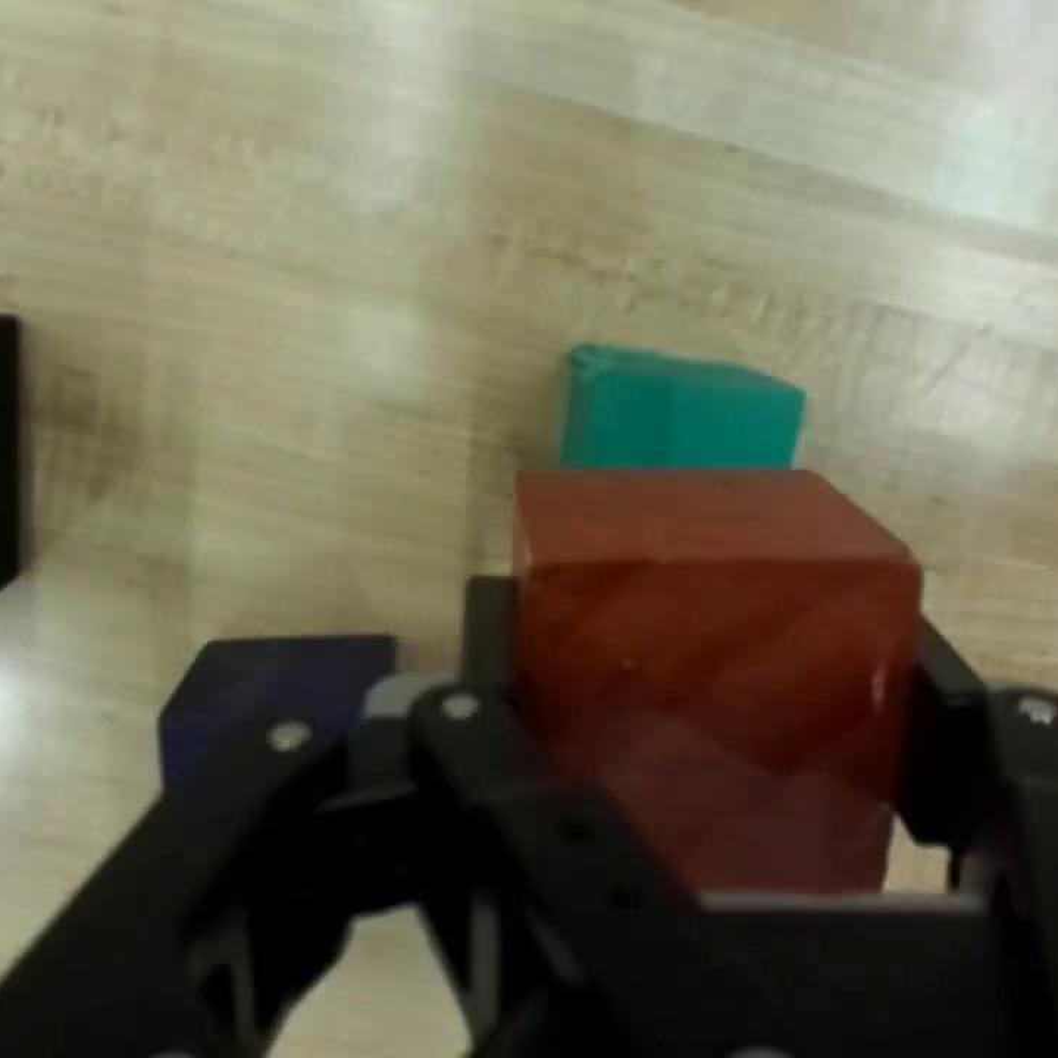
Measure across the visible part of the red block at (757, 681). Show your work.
Real span ≈ 5.1 cm
Endpoints: (516, 678), (909, 683)
Span in the image = √((909 - 516)² + (683 - 678)²) = 393 px
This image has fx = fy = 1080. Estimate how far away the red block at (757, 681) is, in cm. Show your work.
Distance = focal length · real span / span in the image = 1080 · 5.1 / 393 = 14.0 cm
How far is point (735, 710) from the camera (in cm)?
13.8
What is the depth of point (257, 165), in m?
0.258
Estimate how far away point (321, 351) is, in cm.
26.8
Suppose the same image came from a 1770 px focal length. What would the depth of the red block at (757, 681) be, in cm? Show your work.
Distance = focal length · real span / span in the image = 1770 · 5.1 / 393 = 23.0 cm
